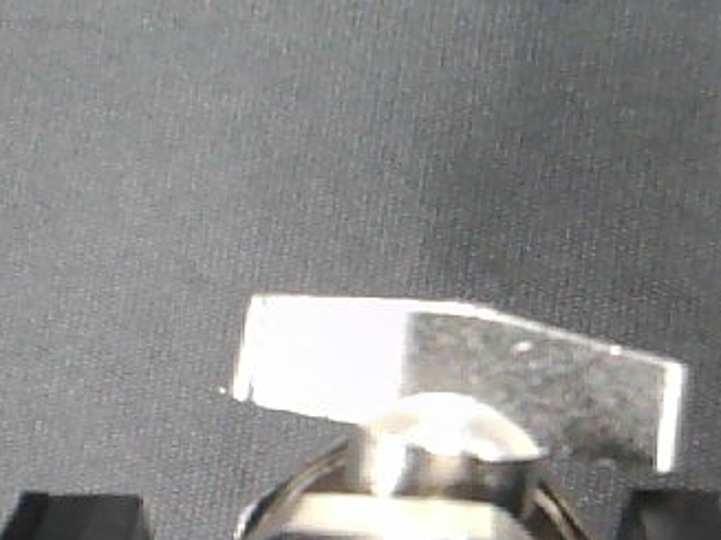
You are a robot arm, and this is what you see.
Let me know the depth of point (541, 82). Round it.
30 centimeters
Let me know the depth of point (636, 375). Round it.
11 centimeters
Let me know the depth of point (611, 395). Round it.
11 centimeters
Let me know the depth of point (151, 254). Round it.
31 centimeters
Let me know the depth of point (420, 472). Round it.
10 centimeters
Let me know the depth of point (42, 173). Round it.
32 centimeters
